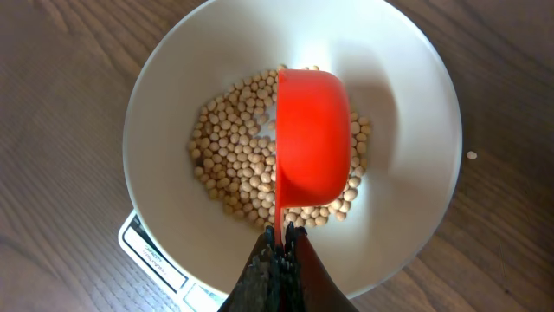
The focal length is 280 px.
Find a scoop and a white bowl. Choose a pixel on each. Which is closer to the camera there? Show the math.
Scoop: pixel (312, 126), depth ≈ 9.6 cm
White bowl: pixel (241, 35), depth ≈ 17.7 cm
Compare the depths: 9.6 < 17.7
Closer: scoop
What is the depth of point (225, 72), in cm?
19.4
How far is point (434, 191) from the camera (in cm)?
12.8
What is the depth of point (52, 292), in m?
0.25
